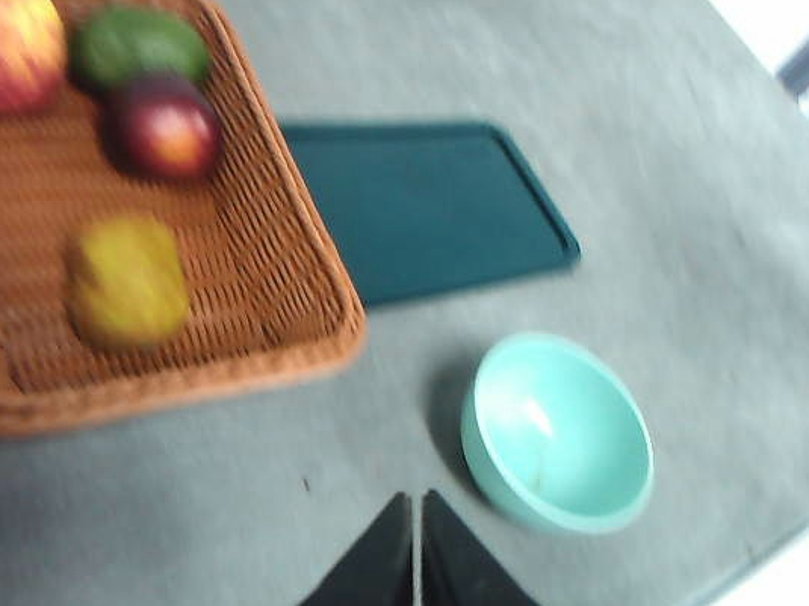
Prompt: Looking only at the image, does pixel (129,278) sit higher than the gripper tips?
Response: Yes.

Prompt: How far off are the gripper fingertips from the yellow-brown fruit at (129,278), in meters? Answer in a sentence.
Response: The gap from the gripper tips to the yellow-brown fruit at (129,278) is around 0.247m.

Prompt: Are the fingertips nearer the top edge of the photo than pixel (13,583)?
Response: Yes.

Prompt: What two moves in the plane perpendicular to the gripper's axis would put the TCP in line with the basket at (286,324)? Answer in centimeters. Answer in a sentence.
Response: The in-plane displacement from the gripper axis to the basket at (286,324) amounts to 7.5cm to the left and 5.2cm down.

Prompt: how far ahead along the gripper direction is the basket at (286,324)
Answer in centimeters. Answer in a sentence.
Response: The forward offset of the basket at (286,324) from the gripper's fingertips along the gripper's pointing direction is 26.0cm.

